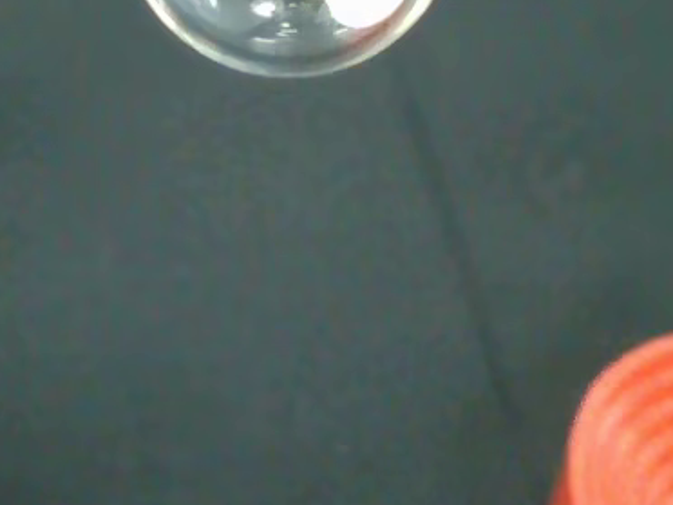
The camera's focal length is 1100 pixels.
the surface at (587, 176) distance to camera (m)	0.384
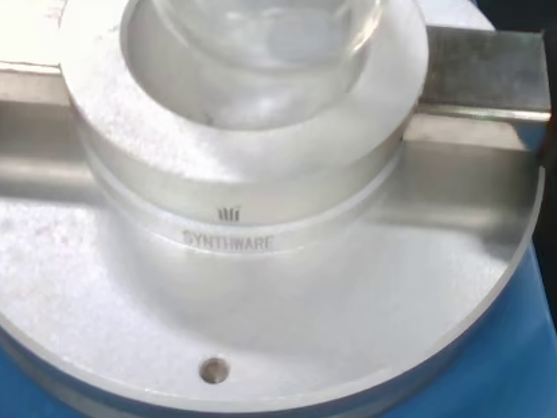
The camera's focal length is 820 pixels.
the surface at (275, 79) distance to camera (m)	0.163
